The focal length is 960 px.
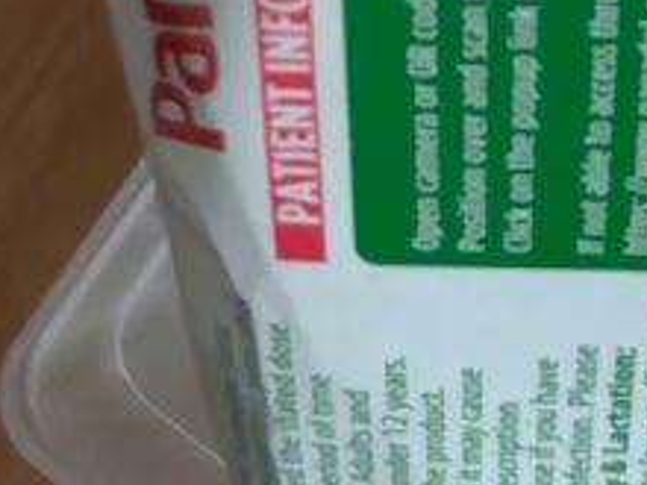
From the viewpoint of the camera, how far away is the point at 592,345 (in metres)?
0.05

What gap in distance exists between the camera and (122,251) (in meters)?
0.22

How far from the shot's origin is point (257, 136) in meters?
0.05

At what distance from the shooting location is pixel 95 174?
324mm

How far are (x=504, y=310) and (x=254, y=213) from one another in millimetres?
15

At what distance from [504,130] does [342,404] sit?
0.02 m

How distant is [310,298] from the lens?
0.06 metres

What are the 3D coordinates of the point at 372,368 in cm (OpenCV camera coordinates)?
(0.3, 0.7, 5.8)

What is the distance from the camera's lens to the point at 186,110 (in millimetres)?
53

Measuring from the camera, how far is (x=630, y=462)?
0.06m

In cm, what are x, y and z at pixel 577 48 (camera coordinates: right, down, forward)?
(1.2, -1.0, 4.6)

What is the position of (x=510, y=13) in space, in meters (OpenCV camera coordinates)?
(0.009, -0.011, 0.046)

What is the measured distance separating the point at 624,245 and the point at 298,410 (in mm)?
23

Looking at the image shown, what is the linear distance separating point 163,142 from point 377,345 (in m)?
0.02

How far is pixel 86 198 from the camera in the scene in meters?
0.33

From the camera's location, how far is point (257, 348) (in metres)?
0.06
